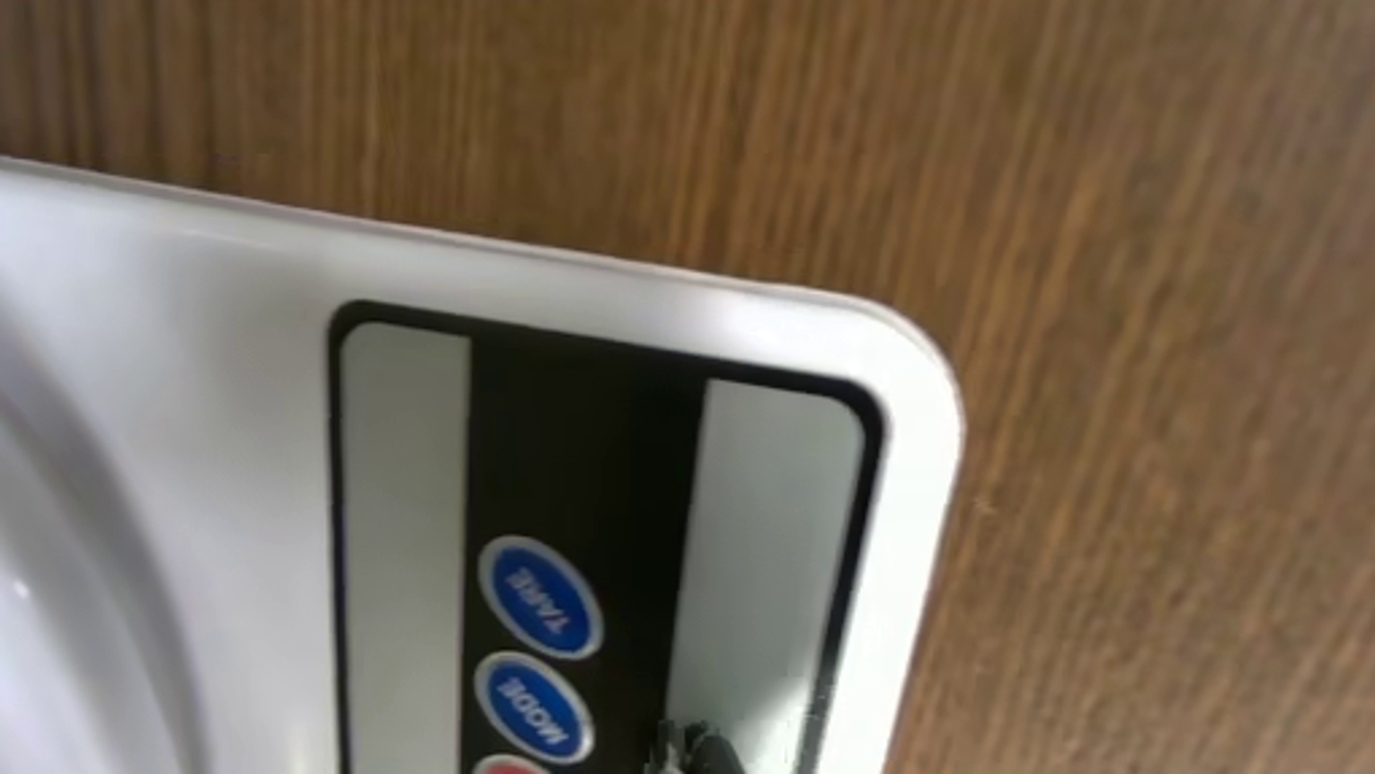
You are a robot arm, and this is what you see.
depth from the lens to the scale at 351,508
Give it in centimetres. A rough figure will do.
9 cm, roughly.
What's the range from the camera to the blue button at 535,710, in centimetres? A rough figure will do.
Maybe 10 cm.
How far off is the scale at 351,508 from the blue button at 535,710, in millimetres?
Best guess: 30 mm.
